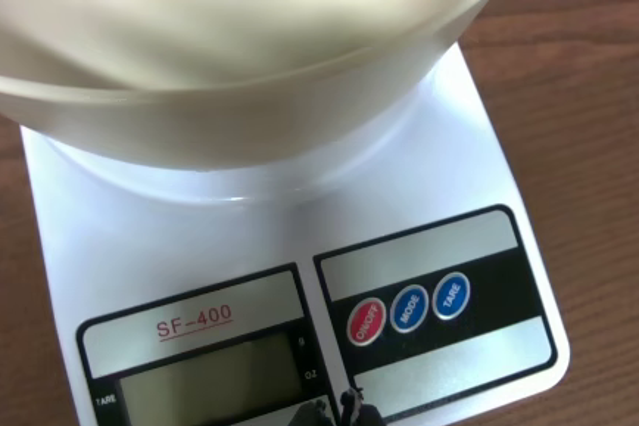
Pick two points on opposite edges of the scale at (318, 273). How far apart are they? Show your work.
Actual size ~ 14.9 cm
Opposite edges: (59, 334), (527, 217)
Size in pixels = sqrt((527 - 59)**2 + (334 - 217)**2) = 482 px
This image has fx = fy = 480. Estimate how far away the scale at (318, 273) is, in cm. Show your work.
Depth = focal length * actual size / size in pixels = 480 * 14.9 / 482 = 14.8 cm
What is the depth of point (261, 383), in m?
0.141
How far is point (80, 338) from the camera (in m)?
0.137
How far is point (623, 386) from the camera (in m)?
0.165
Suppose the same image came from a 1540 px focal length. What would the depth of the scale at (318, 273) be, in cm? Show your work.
Depth = focal length * actual size / size in pixels = 1540 * 14.9 / 482 = 47.6 cm
